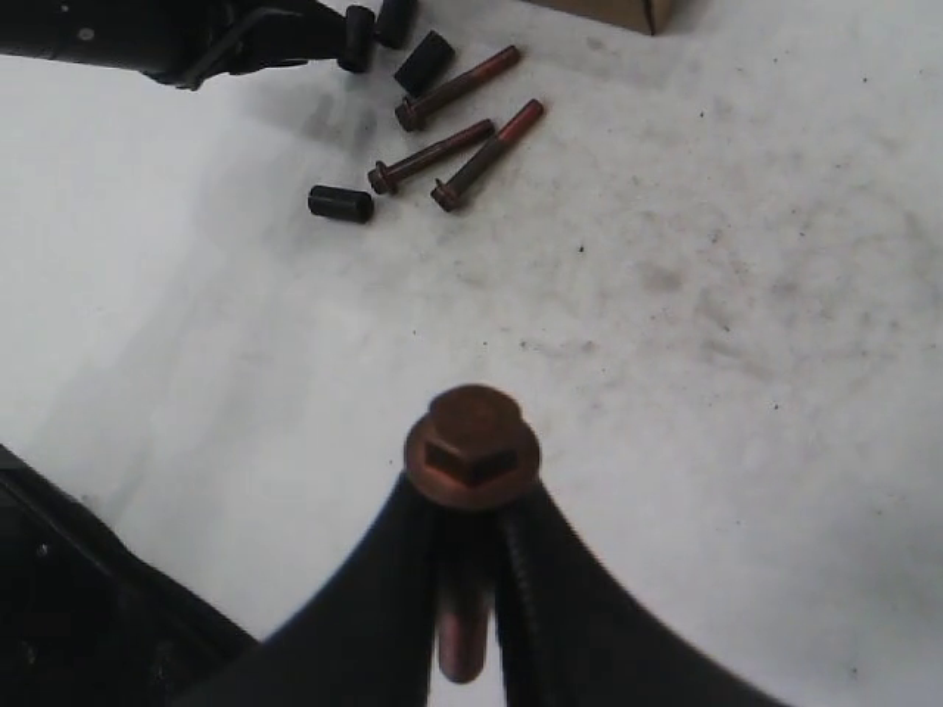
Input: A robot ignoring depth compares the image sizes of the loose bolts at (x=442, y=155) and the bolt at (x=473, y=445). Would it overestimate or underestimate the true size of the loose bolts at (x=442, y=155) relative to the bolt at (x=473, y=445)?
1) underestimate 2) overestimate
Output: 1
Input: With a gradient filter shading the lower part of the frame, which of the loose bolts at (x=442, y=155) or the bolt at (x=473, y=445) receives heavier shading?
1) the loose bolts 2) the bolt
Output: 2
